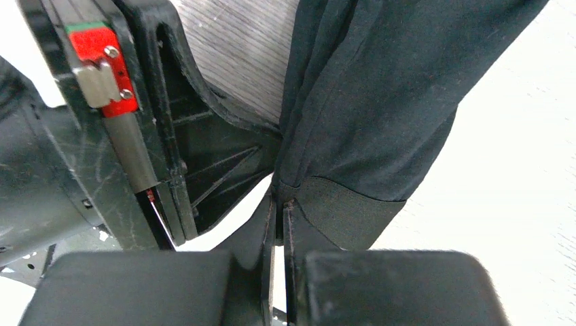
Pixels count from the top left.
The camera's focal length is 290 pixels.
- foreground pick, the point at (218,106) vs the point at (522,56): the point at (218,106)
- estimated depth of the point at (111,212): 8.3 cm
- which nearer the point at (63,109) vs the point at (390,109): the point at (63,109)
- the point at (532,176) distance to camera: 17.7 cm
